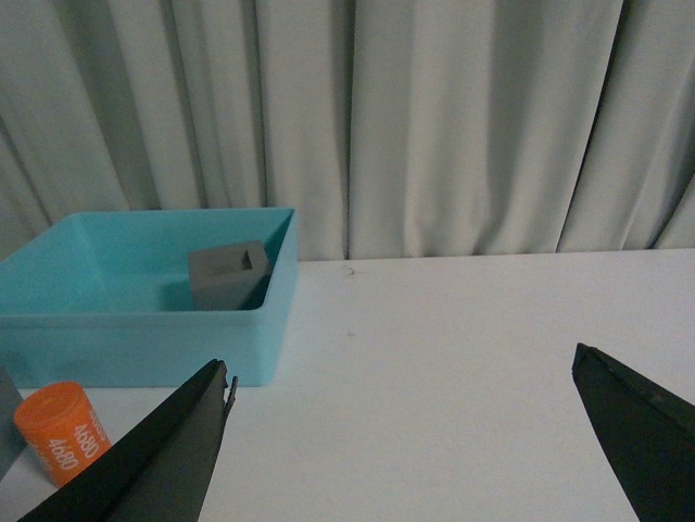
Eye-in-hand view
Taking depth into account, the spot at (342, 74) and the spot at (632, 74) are 34.5 cm apart.
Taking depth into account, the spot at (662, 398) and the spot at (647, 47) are 57.2 cm apart.
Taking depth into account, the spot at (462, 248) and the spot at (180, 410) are 62.1 cm apart.
